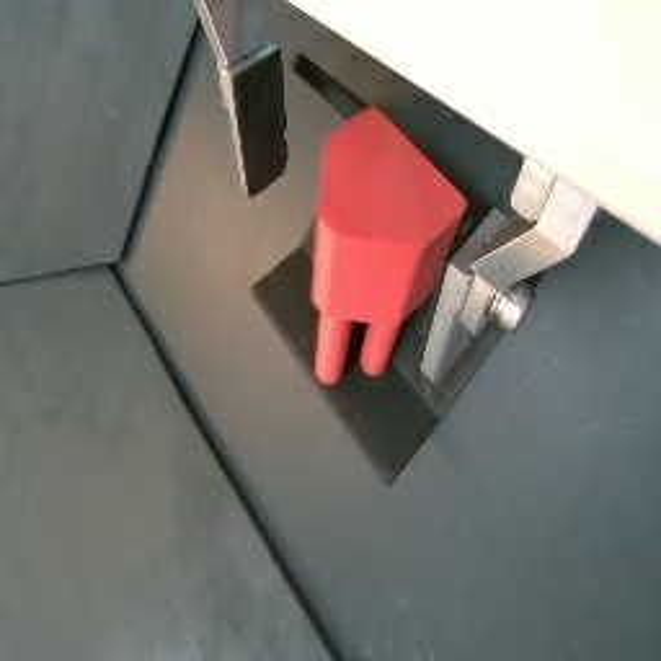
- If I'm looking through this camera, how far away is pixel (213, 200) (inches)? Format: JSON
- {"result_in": 12.2}
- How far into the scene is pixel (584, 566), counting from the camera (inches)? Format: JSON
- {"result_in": 7.8}
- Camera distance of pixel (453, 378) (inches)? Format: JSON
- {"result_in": 8.6}
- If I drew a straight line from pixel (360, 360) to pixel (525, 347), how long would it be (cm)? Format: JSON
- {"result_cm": 8.7}
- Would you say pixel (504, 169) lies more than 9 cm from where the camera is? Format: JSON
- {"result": true}
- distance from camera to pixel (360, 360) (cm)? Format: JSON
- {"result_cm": 23.3}
